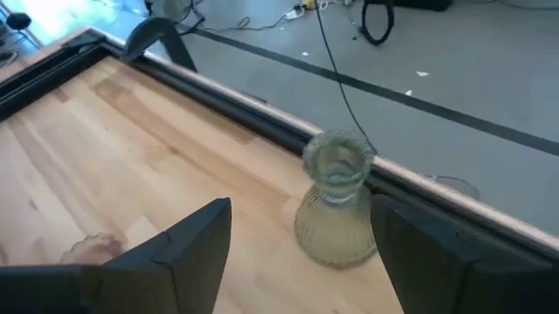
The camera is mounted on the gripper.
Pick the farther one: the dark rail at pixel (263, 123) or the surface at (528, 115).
surface at (528, 115)
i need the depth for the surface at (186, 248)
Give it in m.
0.064
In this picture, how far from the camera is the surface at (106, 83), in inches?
16.6
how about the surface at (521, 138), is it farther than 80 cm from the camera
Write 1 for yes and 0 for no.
1
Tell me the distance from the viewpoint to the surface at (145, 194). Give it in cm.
27.9
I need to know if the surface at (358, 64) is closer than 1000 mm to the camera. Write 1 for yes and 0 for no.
0
